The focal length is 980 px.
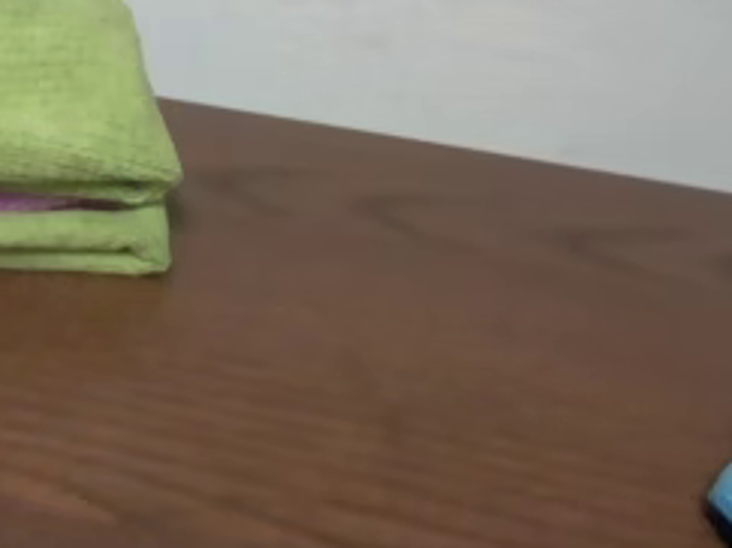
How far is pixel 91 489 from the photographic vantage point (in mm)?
327

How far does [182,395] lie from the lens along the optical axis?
37.6cm

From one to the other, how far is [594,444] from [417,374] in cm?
7.7

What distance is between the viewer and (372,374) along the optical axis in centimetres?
41.2

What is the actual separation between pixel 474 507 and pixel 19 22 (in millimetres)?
297

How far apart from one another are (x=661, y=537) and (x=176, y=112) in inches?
14.87

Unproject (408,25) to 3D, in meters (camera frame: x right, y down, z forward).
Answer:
(0.025, -0.157, 0.624)

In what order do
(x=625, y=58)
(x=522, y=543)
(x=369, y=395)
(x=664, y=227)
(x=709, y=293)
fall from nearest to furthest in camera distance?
1. (x=522, y=543)
2. (x=369, y=395)
3. (x=709, y=293)
4. (x=664, y=227)
5. (x=625, y=58)

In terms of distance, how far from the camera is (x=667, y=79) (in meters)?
0.647

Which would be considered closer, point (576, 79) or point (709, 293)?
point (709, 293)

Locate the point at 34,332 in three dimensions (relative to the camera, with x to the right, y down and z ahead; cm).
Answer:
(-13.5, 2.4, 38.9)

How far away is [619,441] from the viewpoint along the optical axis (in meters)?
0.409

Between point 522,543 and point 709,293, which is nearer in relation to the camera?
point 522,543

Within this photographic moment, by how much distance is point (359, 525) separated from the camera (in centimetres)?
33.8

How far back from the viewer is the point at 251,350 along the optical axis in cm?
41.0

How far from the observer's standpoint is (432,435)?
0.387m

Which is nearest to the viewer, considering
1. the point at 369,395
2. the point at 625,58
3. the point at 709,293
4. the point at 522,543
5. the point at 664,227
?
the point at 522,543

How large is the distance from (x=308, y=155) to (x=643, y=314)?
0.211 meters

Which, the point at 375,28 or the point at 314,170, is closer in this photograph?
the point at 314,170

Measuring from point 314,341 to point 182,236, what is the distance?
0.098 m

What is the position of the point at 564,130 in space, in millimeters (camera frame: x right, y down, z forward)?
(129, -94, 658)

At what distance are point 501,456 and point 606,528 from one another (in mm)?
47

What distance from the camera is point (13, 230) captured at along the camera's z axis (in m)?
0.405
